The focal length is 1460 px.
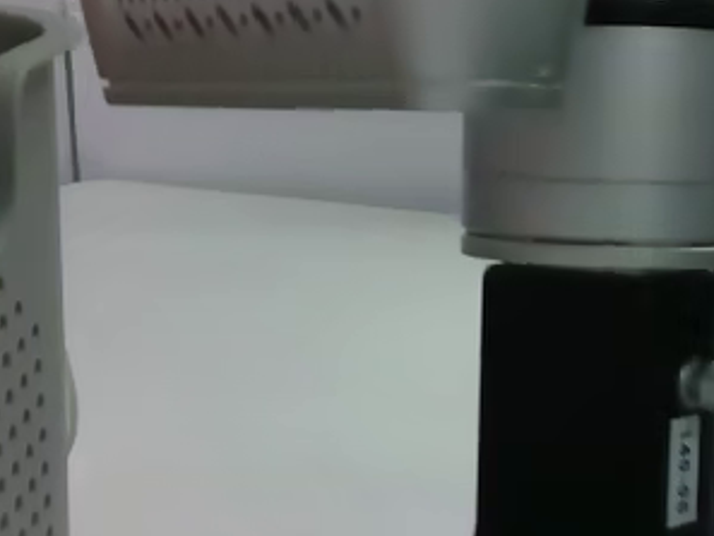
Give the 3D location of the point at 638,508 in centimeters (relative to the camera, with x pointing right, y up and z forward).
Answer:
(4.6, -4.0, 23.8)

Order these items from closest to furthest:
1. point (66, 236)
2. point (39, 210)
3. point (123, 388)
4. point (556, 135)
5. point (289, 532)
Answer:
point (556, 135) → point (39, 210) → point (289, 532) → point (123, 388) → point (66, 236)

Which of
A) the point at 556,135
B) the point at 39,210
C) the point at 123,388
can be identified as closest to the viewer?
the point at 556,135

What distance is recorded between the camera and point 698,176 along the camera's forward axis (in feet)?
0.760

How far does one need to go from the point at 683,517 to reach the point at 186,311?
20.03 inches

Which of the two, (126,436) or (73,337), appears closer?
(126,436)

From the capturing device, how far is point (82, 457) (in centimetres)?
58.0

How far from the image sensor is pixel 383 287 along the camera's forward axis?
766mm

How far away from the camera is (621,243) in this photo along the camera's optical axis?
0.232 m

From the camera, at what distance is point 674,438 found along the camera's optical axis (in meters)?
0.238

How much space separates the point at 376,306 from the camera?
740mm

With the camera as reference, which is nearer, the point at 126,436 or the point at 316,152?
the point at 126,436

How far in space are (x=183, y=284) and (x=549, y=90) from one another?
1.826 ft

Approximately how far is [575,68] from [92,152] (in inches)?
29.32

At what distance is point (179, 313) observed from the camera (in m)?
0.726

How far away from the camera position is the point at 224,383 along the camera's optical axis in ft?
2.128

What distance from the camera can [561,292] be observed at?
9.39 inches

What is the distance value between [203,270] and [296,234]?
79 millimetres

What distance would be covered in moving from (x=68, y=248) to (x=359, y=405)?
0.257 meters

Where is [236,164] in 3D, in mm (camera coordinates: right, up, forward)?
(-75, 65, 926)

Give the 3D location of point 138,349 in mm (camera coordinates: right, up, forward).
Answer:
(-101, -38, 683)

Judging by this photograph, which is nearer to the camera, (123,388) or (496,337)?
(496,337)

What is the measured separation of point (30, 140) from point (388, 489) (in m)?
0.246
